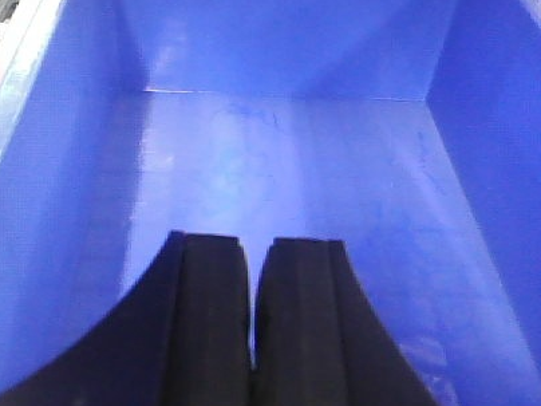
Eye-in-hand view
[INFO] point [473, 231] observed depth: 0.533 meters
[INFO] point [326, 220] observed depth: 0.529 meters
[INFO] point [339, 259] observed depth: 0.110 meters
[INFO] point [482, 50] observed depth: 0.532 meters
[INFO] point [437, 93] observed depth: 0.625 meters
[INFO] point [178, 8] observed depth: 0.576 meters
